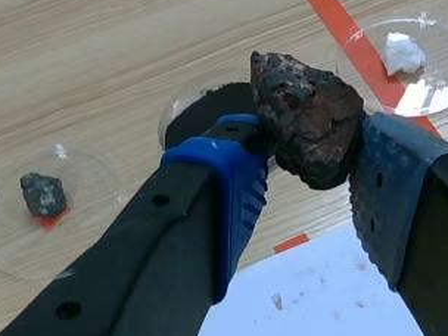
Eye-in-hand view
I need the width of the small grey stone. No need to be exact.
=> 23 mm.
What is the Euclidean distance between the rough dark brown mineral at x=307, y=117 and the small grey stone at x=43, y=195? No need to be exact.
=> 257 mm.
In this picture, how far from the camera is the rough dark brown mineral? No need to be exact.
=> 134 mm.
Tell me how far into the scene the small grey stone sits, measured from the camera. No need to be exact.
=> 346 mm.
